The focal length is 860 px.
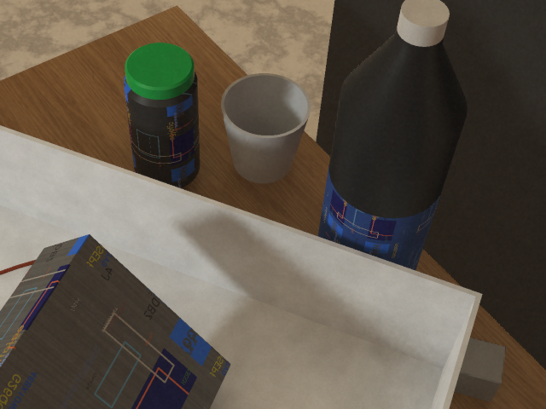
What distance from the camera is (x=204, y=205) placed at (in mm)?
676

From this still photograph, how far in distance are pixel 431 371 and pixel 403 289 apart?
0.104 metres

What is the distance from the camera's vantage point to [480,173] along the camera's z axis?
43.82 inches

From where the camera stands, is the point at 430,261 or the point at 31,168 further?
the point at 430,261

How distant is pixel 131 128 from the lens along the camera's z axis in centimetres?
77.2

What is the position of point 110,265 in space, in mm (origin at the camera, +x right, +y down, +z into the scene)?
(-115, 43, 608)

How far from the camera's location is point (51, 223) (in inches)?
31.21

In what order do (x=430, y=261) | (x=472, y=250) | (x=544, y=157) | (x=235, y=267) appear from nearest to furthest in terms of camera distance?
(x=235, y=267)
(x=430, y=261)
(x=544, y=157)
(x=472, y=250)

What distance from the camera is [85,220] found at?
0.764m

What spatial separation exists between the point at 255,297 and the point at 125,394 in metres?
0.186

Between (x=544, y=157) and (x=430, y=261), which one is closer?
(x=430, y=261)

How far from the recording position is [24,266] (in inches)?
29.98

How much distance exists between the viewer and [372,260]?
64.5cm

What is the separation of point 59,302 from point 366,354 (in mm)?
278

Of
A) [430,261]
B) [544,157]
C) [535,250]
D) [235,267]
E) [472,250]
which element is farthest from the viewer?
[472,250]

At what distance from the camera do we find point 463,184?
1.154m

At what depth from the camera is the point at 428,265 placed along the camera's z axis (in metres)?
0.790

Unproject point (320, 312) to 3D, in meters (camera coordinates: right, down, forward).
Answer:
(0.040, 0.092, 0.729)

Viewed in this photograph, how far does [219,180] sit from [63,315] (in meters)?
0.297

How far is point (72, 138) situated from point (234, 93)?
0.177m

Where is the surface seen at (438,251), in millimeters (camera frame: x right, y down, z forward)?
(249, 71, 1283)

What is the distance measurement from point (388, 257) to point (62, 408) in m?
0.268

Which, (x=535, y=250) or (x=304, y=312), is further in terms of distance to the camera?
(x=535, y=250)
